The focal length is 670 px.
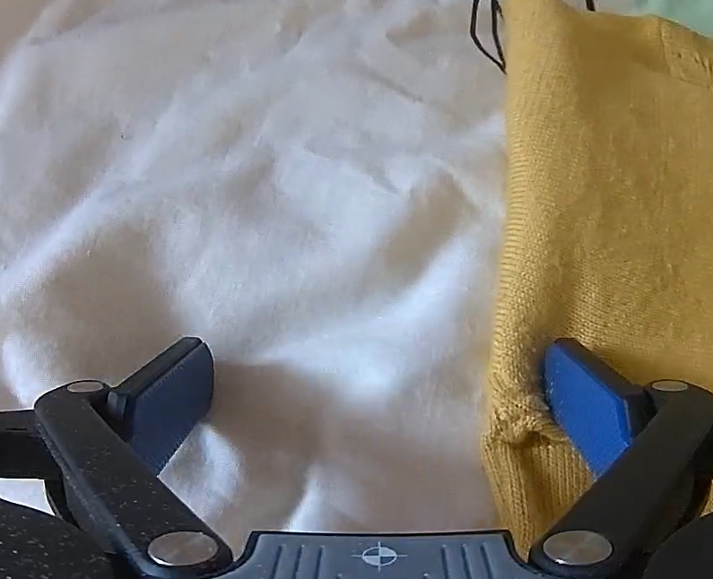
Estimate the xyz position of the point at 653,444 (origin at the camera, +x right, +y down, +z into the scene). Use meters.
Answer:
(0.040, 0.022, 0.084)

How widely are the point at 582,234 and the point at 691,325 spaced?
3.6 cm

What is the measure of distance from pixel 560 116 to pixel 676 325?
63 mm

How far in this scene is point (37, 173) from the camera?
0.535 feet

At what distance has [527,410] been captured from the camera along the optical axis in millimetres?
132

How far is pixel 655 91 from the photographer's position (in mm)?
194

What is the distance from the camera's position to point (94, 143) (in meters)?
0.170

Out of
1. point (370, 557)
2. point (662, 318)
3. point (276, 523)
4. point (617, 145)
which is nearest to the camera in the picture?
point (370, 557)

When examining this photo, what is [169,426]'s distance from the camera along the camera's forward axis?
4.65 inches

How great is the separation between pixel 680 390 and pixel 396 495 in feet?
0.185

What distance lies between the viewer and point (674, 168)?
0.176 meters

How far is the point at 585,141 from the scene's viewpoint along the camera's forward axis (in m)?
0.165

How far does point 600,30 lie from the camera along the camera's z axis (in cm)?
20.7

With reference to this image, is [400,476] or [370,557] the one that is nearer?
[370,557]

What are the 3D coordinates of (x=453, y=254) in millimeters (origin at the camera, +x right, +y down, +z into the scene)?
(23, -8, 158)

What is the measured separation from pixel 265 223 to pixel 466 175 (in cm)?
5.3

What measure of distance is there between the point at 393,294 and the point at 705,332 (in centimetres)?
7.8

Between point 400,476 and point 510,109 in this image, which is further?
point 510,109

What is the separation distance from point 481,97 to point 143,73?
101mm

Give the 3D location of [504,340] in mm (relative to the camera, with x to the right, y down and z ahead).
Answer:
(31, 11, 140)

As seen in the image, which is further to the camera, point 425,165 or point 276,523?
point 425,165

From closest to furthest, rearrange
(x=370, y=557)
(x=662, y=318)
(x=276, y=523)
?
(x=370, y=557), (x=276, y=523), (x=662, y=318)

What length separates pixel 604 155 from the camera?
0.166 m
